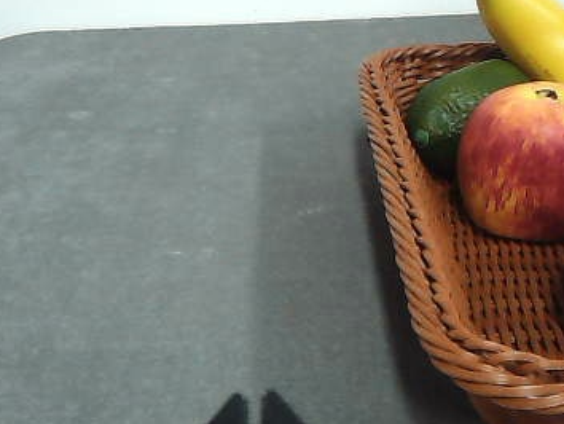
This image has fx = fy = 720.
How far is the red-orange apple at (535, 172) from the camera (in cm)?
32.8
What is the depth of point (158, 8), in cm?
69.9
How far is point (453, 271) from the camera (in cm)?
32.2
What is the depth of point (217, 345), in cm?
31.1
